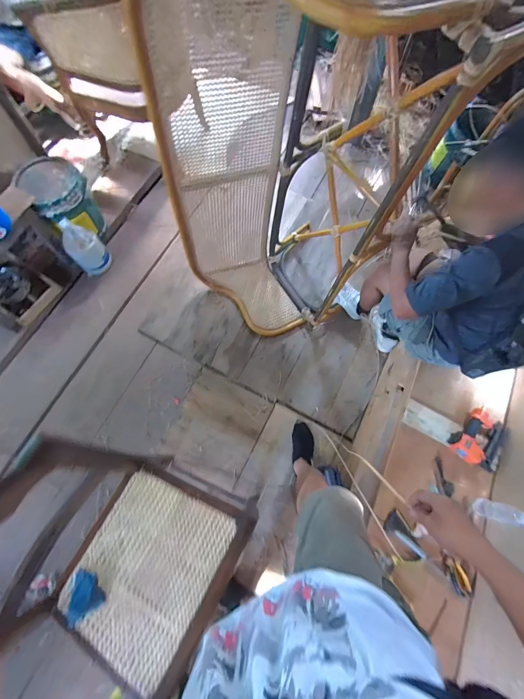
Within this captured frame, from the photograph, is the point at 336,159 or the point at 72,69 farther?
the point at 72,69

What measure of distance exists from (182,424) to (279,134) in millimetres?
1181

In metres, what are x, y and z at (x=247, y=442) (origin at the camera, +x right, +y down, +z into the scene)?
(-0.066, 0.416, 1.295)

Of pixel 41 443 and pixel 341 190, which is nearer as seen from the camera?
pixel 41 443

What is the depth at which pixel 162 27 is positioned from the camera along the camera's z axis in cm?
62.5

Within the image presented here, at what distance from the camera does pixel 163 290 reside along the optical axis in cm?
150.7

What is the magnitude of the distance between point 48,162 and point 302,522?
5.770 ft

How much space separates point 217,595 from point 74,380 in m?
1.11

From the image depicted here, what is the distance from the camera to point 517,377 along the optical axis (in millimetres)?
1094

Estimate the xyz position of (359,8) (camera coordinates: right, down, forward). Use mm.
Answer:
(146, -512, 435)

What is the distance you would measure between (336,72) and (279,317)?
4.339 feet

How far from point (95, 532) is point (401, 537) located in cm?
90.7

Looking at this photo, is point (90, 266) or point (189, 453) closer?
point (189, 453)

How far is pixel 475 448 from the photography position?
38.57 inches

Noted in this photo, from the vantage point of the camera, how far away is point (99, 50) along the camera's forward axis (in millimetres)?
1333

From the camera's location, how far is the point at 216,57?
0.71 metres

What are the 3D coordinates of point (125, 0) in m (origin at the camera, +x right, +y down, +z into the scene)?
(-0.260, -0.665, 0.553)

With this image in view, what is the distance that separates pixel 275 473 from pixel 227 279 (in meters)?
0.95

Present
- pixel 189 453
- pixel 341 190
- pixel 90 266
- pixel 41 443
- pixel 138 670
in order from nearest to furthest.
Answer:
pixel 41 443
pixel 138 670
pixel 189 453
pixel 90 266
pixel 341 190

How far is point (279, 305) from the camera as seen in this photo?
1.46 metres

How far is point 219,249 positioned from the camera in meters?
1.38

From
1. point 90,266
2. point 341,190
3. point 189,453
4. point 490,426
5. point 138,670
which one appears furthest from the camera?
point 341,190

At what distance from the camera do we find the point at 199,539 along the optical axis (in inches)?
31.88
